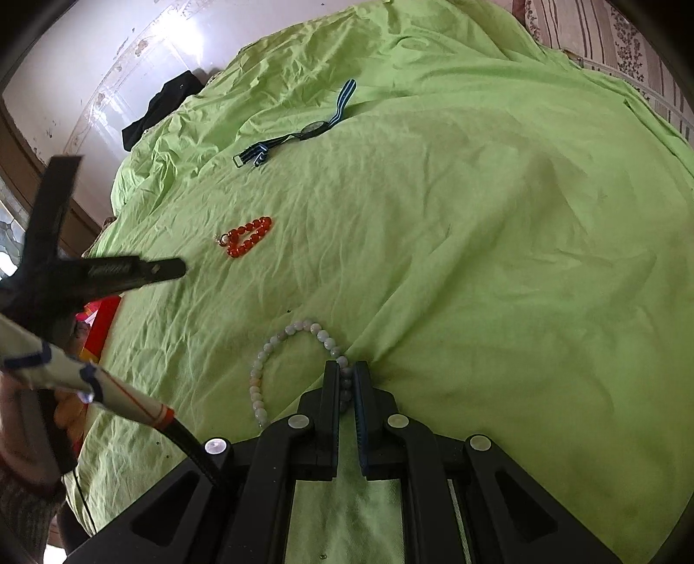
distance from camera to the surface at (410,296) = 0.12 m
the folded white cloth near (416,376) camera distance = no folded white cloth in view
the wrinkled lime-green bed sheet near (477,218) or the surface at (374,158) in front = the wrinkled lime-green bed sheet near (477,218)
